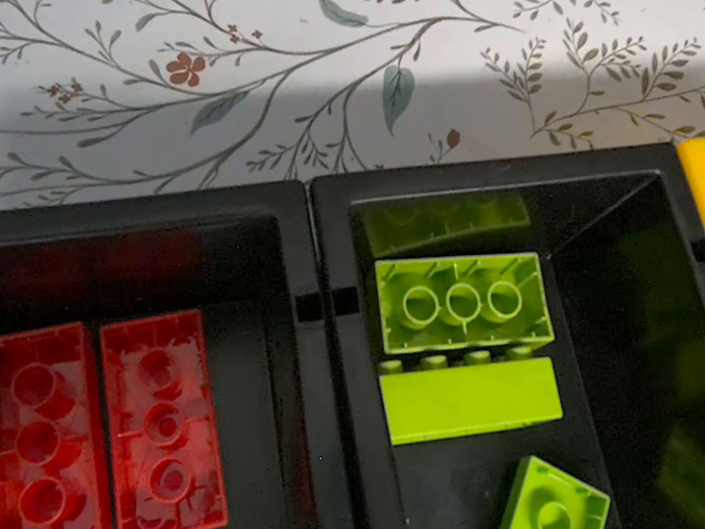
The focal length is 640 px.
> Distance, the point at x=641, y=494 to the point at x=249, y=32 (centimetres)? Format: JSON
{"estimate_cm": 22.9}
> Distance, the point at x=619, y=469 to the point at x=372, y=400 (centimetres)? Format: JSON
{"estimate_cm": 12.5}
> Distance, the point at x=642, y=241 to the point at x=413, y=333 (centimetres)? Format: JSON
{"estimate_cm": 8.1}
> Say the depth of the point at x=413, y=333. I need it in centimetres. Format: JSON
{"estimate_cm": 22.5}
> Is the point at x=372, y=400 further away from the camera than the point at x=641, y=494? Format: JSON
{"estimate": false}
